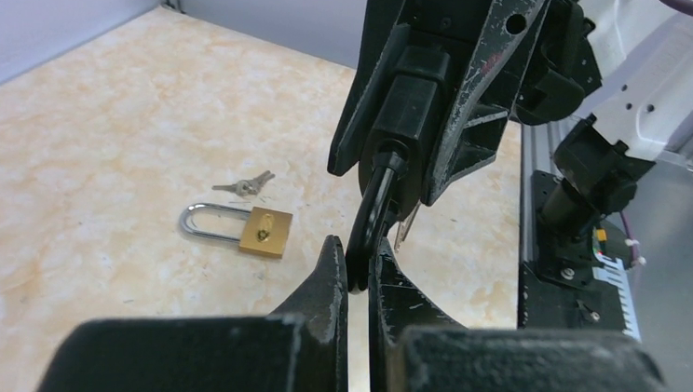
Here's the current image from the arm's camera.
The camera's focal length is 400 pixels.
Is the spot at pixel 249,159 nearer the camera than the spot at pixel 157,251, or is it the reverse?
The spot at pixel 157,251.
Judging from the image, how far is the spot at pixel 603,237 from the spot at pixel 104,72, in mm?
Approx. 738 mm.
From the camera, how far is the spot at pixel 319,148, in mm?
Approx. 557 mm.
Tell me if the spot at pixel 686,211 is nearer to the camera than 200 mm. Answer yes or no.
No.
